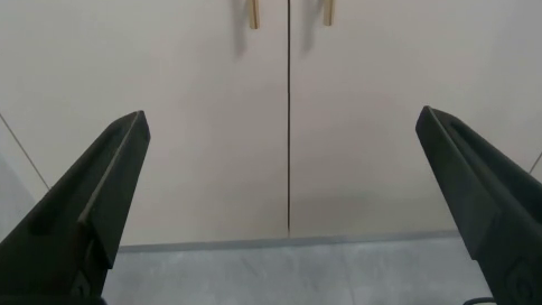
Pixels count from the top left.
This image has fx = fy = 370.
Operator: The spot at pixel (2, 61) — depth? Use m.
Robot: 0.406 meters
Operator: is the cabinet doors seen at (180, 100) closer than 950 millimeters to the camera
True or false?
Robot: true
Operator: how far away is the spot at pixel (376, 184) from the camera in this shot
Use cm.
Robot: 59.9 centimeters
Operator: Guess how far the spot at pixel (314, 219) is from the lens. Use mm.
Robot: 657 millimeters
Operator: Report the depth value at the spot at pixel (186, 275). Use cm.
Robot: 76.1 centimeters
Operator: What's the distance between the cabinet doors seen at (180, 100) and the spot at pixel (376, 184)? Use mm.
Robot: 339 millimeters
